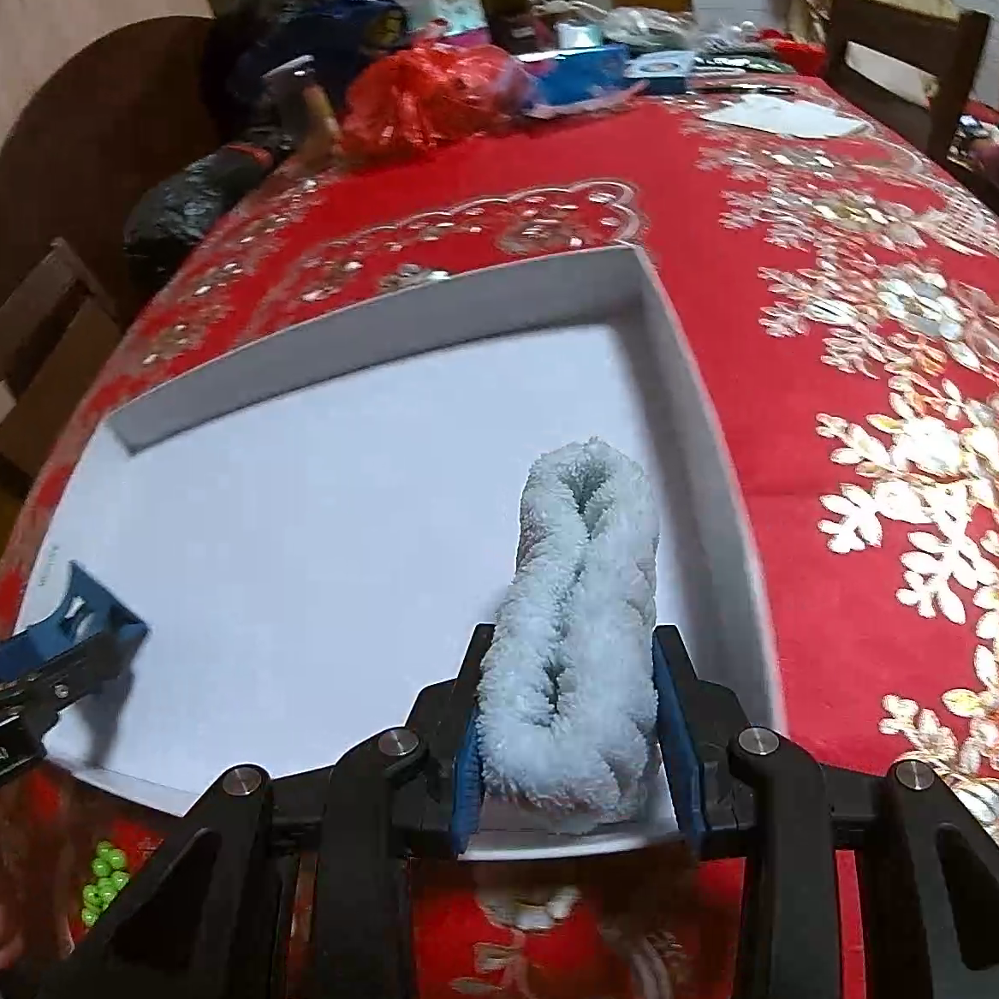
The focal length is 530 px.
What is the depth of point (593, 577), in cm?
10.8
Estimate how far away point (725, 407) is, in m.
0.187
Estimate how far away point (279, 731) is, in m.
0.144
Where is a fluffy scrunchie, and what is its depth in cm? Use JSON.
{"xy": [568, 698], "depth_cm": 9.0}
